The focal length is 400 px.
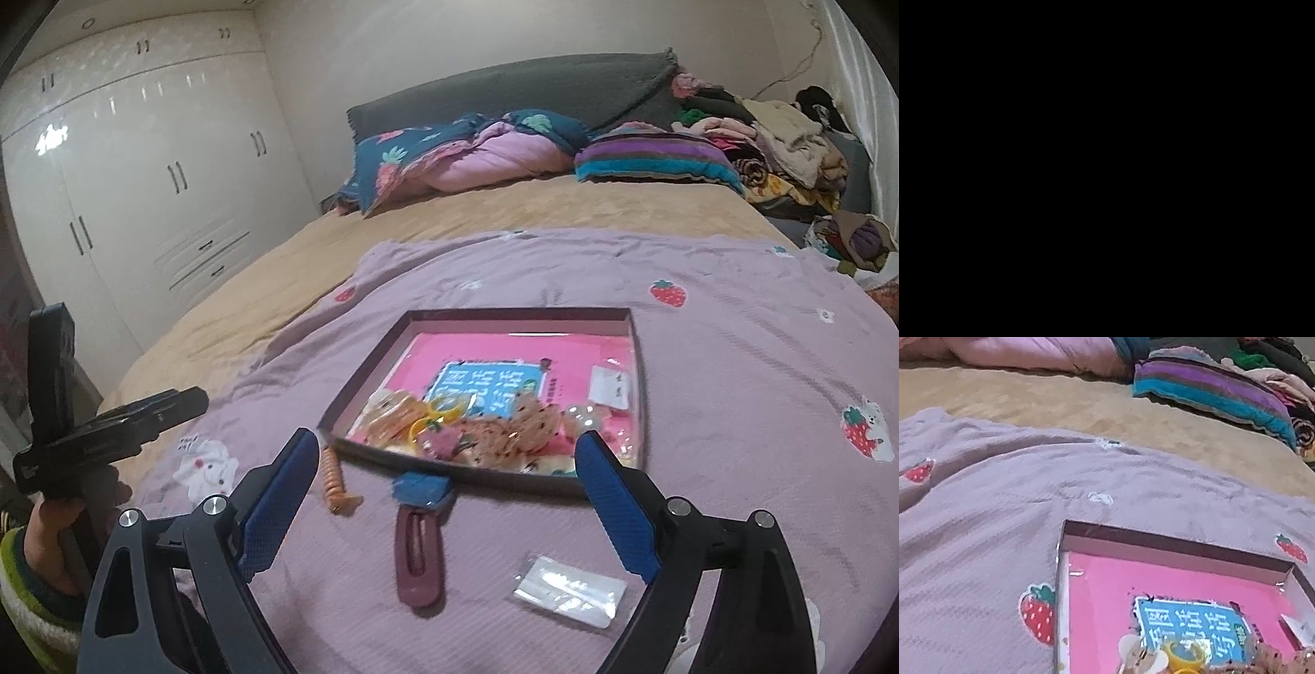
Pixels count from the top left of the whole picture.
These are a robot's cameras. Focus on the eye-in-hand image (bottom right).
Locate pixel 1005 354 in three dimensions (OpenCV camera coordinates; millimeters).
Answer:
(-312, -495, 1188)

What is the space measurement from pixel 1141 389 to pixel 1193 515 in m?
0.77

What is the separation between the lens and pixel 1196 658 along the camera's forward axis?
0.33m

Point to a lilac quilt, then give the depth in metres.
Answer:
(954, 623), 0.302 metres

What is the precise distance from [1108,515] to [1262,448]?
802mm

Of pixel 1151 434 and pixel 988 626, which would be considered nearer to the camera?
pixel 988 626

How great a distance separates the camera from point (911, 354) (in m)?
1.12

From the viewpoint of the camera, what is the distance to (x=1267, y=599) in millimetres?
454

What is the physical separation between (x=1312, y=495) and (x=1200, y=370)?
59.4cm

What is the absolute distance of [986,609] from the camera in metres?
0.32

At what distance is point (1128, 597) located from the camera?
1.287 ft

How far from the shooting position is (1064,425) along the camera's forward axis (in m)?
0.83

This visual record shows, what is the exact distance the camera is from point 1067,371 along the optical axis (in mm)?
1340

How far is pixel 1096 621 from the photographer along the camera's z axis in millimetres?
352

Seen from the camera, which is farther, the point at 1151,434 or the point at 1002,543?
the point at 1151,434

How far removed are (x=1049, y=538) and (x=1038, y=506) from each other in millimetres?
59

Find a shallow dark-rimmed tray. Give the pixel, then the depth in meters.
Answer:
(1168,549), 0.451 meters

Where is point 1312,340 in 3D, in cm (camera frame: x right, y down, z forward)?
(124.2, -106.7, 208.2)

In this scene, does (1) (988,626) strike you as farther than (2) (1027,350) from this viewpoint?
No
